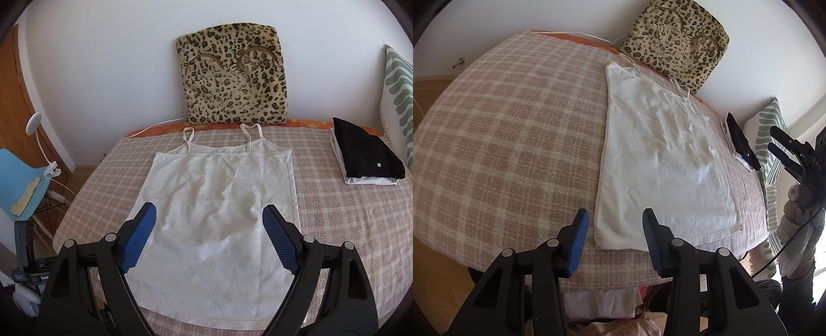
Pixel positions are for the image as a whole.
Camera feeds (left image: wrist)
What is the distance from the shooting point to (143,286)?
0.195 metres

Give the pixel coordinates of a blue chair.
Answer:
[21, 186]

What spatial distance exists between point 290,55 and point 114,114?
901 mm

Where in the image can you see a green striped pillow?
[399,98]

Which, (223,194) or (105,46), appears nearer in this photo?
(223,194)

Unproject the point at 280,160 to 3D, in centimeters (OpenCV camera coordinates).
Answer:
(17.5, -0.6, 35.6)

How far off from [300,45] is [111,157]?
84.5 cm

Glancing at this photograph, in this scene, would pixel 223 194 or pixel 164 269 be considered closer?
pixel 164 269

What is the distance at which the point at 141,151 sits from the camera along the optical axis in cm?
53.9

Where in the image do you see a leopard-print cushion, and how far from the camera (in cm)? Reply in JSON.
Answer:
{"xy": [232, 80], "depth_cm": 48.1}

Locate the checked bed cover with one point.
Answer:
(348, 222)

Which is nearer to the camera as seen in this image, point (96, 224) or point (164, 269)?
point (164, 269)

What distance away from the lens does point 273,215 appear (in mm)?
90

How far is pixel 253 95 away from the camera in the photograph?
0.484m

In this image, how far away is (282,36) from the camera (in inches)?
14.66

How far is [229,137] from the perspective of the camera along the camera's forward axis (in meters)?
0.482

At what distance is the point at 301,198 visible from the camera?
0.275 metres

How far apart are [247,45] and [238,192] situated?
1.478 feet

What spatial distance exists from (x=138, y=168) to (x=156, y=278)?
0.334 meters

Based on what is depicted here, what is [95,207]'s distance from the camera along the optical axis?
365 millimetres

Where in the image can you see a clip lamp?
(35, 124)

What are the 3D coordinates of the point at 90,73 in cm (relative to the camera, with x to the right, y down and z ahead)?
(-66.0, -50.5, 61.1)
